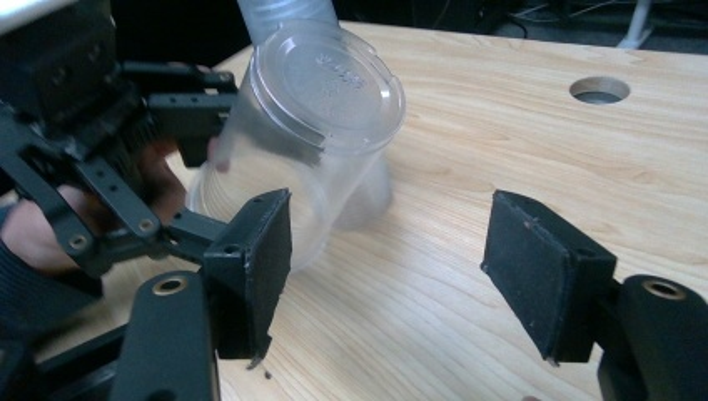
**Depth-wise, point (505,52) or the cup located at (313,117): which comes first? Use a full sentence.**
Between point (505,52) and the cup located at (313,117), the lens is nearest to the cup located at (313,117).

**Depth-wise, point (334,162) or point (595,74): which comes first? Use a full sentence.**
Between point (334,162) and point (595,74), the lens is nearest to point (334,162).

**Depth-wise, point (341,378) or point (625,101): which comes first? Use a full sentence.**
Between point (341,378) and point (625,101), the lens is nearest to point (341,378).

**Depth-wise, point (142,346) or point (630,57): which comes first? Use a full sentence.**
Between point (142,346) and point (630,57), the lens is nearest to point (142,346).

**Please determine how far apart the cup located at (313,117) and point (341,378) are. [mm] Use a full sentence.**
Going straight from the cup located at (313,117) to point (341,378) covers 178 mm.

**What's the as-the-crow-flies distance from point (595,74) to point (505,52)? [mm] Use a full sentence.**
Point (595,74) and point (505,52) sit about 108 mm from each other.

